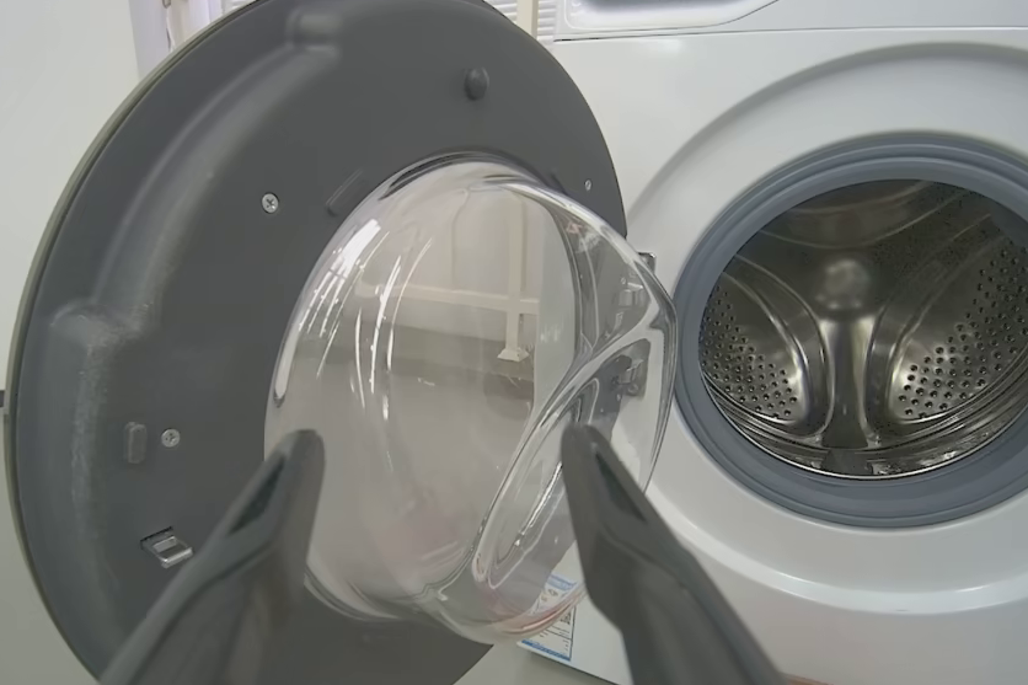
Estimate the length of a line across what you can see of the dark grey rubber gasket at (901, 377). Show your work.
Real size ≈ 33.9 cm
Opposite edges: (901, 137), (901, 526)
Apparent size = 526 - 137 = 389 px
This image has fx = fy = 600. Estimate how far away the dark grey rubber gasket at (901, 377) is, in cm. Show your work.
Distance = focal length × real size / apparent size = 600 × 33.9 / 389 = 52.3 cm
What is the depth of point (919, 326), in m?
0.788
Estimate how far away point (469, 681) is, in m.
0.762
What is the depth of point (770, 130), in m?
0.494
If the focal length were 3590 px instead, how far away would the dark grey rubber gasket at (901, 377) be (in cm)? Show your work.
Distance = focal length × real size / apparent size = 3590 × 33.9 / 389 = 312.9 cm
